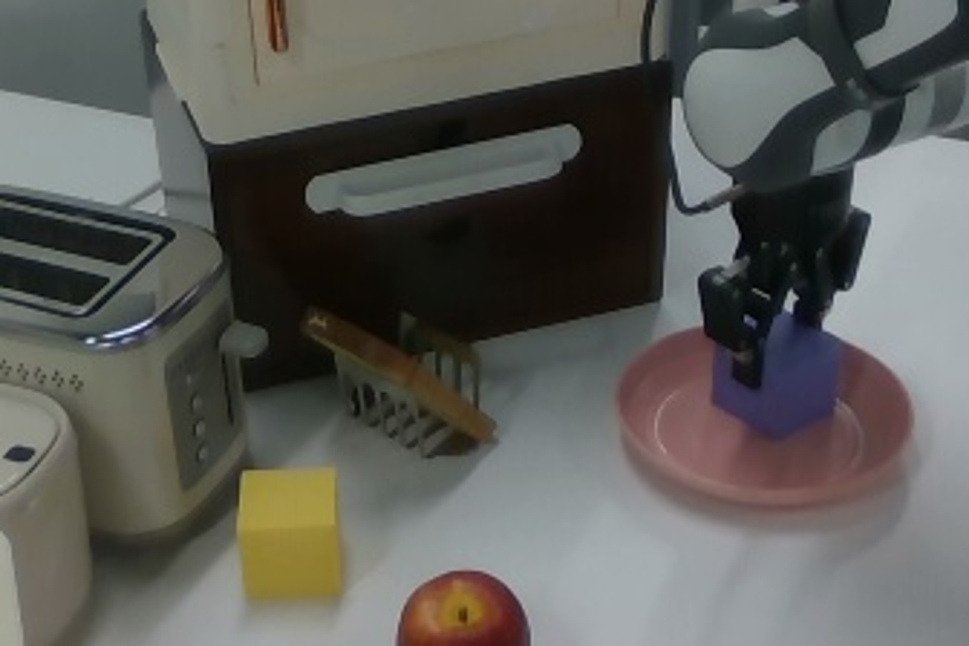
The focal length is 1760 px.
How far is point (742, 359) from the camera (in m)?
1.191
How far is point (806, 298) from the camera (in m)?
1.219
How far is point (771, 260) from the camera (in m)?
1.149
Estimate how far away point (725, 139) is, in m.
0.960
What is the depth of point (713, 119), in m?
0.962
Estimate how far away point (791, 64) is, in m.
0.908
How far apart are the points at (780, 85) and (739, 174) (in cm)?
7.0
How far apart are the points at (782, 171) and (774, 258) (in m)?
0.210
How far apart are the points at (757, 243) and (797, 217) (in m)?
0.034
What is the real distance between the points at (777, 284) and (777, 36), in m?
0.284
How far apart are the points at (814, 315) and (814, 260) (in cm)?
6.4
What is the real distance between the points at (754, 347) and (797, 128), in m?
0.291
